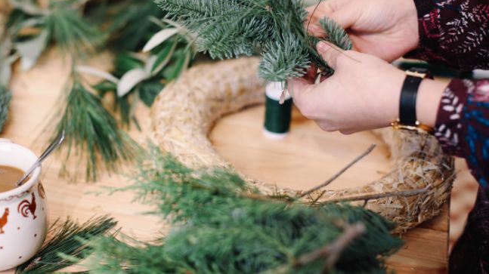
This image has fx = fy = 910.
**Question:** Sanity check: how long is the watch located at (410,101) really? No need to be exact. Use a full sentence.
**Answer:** The longest measurement of the watch located at (410,101) is around 2 inches.

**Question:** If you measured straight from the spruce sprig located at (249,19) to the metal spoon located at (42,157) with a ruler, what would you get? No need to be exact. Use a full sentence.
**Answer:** Measured point to point, the spruce sprig located at (249,19) and the metal spoon located at (42,157) are 9 inches apart.

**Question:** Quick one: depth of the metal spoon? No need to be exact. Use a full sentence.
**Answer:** The distance from the camera to the metal spoon is 31 inches.

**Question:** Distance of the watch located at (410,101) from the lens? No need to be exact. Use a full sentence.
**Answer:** The camera's distance to the watch located at (410,101) comes out to 30 inches.

